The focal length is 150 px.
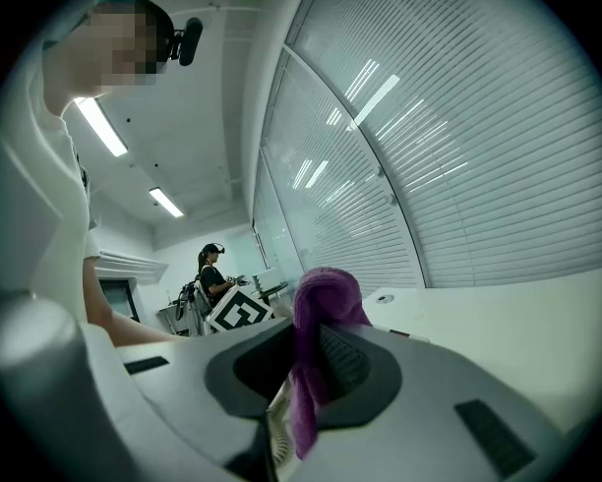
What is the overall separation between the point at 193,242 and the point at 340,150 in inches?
178.50

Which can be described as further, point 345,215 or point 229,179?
point 229,179

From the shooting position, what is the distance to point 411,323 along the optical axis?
0.283m

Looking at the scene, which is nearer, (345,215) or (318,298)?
(318,298)

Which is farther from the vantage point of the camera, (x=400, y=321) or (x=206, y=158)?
(x=206, y=158)

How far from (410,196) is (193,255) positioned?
470.0 cm

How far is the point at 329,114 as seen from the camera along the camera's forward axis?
0.574 m

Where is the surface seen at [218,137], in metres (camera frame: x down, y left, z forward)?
(-1.811, 1.435, 2.116)

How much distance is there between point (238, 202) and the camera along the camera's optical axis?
450.7 centimetres

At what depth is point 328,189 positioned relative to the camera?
0.773 m

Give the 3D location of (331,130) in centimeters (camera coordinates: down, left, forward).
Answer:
(-52.1, -14.2, 59.9)

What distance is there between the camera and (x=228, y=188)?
3836 millimetres

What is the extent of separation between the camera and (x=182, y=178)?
2.653 meters

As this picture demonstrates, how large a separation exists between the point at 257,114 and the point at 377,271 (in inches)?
75.25

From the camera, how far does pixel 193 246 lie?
12.146 ft

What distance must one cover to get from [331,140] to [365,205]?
0.361 m

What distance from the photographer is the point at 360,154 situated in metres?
0.516
